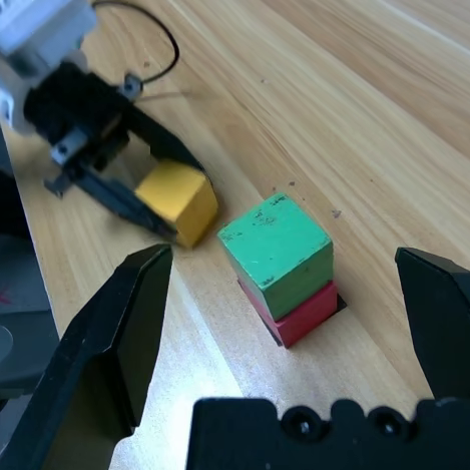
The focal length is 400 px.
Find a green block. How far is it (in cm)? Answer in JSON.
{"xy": [280, 253], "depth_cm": 18.1}
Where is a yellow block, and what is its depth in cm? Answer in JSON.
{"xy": [174, 189], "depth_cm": 26.9}
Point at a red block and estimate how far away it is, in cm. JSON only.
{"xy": [295, 325], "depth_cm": 21.8}
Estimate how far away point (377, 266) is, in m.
0.25
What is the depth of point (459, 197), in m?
0.27
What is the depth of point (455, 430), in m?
0.06
